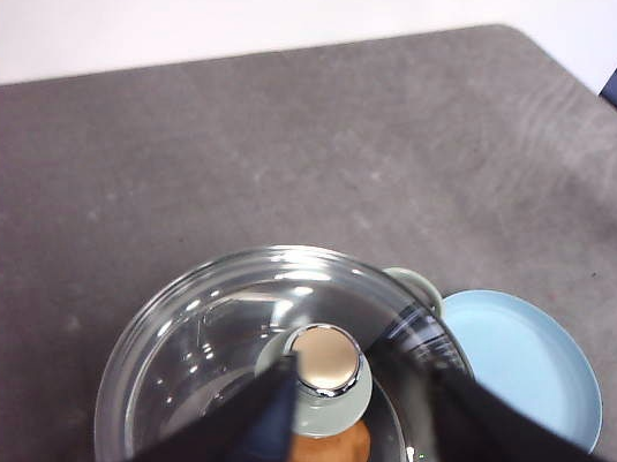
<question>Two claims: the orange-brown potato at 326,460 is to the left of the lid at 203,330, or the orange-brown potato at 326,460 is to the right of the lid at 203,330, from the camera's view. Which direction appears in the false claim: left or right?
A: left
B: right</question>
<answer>A</answer>
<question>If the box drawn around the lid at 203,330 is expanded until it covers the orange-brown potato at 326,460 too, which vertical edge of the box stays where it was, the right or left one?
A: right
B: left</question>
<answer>B</answer>
